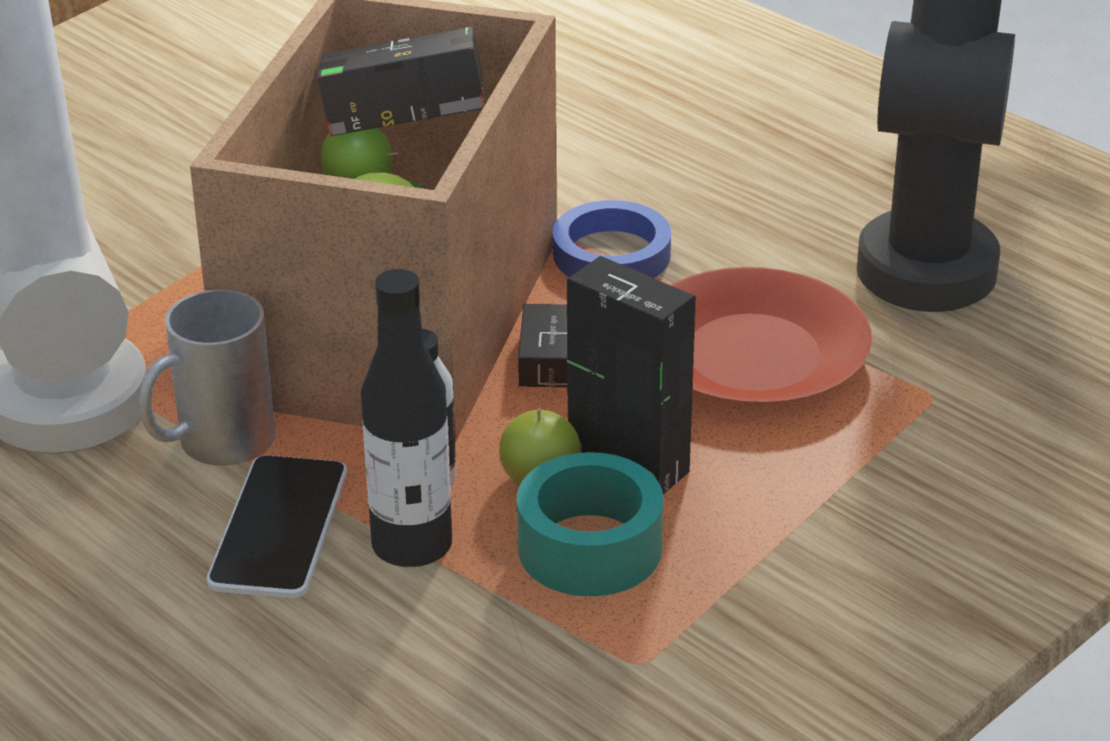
does the phone located at (277, 527) sit further than 4 ft away from the lens Answer: Yes
How much distance separates the camera from the box located at (401, 81)? Answer: Approx. 6.1 ft
What distance separates the phone located at (277, 527) from the box located at (401, 81)? Answer: Approx. 1.2 ft
Report the depth value at the spot at (650, 250). Answer: Approx. 6.5 ft
Tell me the distance from the viewpoint to the spot at (898, 345). Answer: Approx. 6.3 ft
Quick check: how far is the spot at (898, 345) from the spot at (329, 266)? Answer: Approx. 1.6 ft
Tell me the distance between the camera and the spot at (329, 266). Answer: Approx. 5.7 ft
